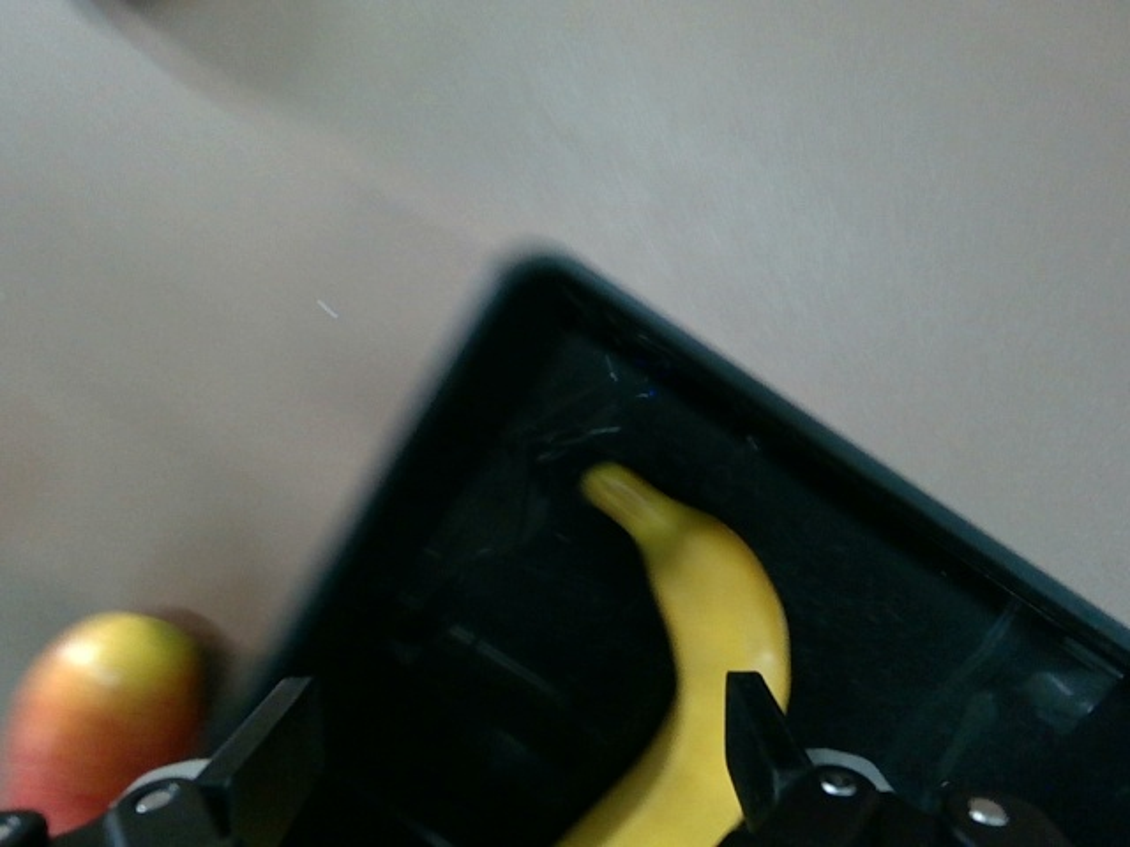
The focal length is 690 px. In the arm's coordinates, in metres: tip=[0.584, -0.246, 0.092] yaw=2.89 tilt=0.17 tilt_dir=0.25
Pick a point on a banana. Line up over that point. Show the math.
Banana: pixel (715, 609)
Where the gripper would land: (580, 553)
Error right in the picture ≈ 0.048 m
Error up in the picture ≈ -0.006 m
Picture right, in the arm's axes = (cos(yaw), sin(yaw)) = (cos(2.89), sin(2.89)) = (-0.969, 0.249)
Picture up, in the arm's axes = (-sin(yaw), cos(yaw)) = (-0.249, -0.969)
Move = error right × picture right + error up × picture up = 0.048 × (-0.969, 0.249) + (-0.006) × (-0.249, -0.969) = (-0.045, 0.018) m
Target = tip + move = (0.584, -0.246) + (-0.045, 0.018) = (0.539, -0.228) m
Length of the move = √((-0.045)² + 0.018²) = 0.048 m
Already lined up (within 0.02 m)? 0.048 ≥ 0.02, so no
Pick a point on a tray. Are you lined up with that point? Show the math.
Tray: pixel (514, 512)
Where the gripper would land: (580, 553)
Error right in the picture ≈ -0.025 m
Error up in the picture ≈ 0.015 m
Picture right, in the arm's axes = (cos(yaw), sin(yaw)) = (cos(2.89), sin(2.89)) = (-0.969, 0.249)
Picture up, in the arm's axes = (-sin(yaw), cos(yaw)) = (-0.249, -0.969)
Move = error right × picture right + error up × picture up = -0.025 × (-0.969, 0.249) + 0.015 × (-0.249, -0.969) = (0.020, -0.021) m
Target = tip + move = (0.584, -0.246) + (0.020, -0.021) = (0.604, -0.267) m
Length of the move = √(0.020² + (-0.021)²) = 0.029 m
Lined up (within 0.02 m)? 0.029 ≥ 0.02, so no
